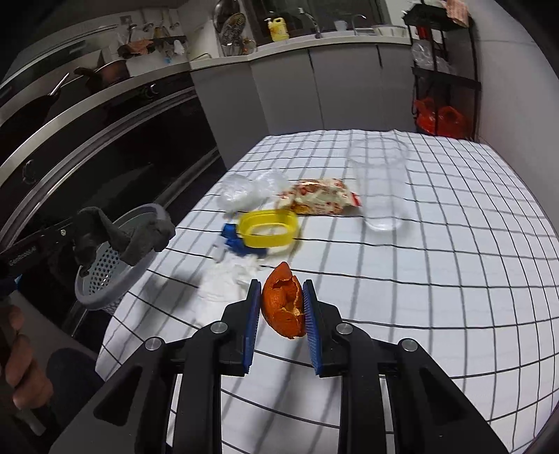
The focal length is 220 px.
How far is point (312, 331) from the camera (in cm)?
8.2
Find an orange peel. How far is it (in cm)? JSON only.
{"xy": [284, 302], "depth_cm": 10.8}
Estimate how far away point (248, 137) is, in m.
1.055
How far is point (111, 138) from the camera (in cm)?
41.4
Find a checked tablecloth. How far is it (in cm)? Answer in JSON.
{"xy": [437, 279], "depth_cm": 17.5}
